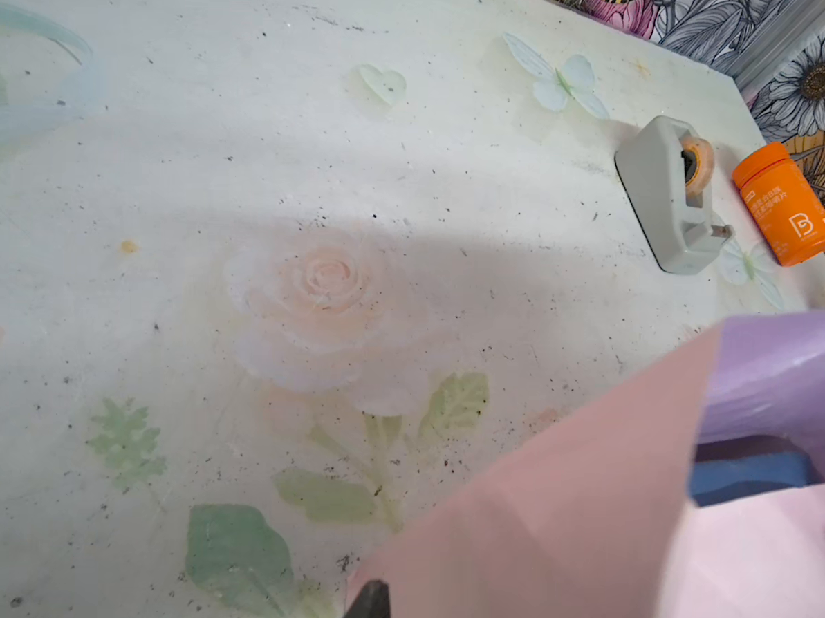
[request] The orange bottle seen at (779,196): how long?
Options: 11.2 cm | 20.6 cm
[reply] 11.2 cm
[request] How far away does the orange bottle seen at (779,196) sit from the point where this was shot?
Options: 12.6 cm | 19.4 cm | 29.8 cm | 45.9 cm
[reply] 45.9 cm
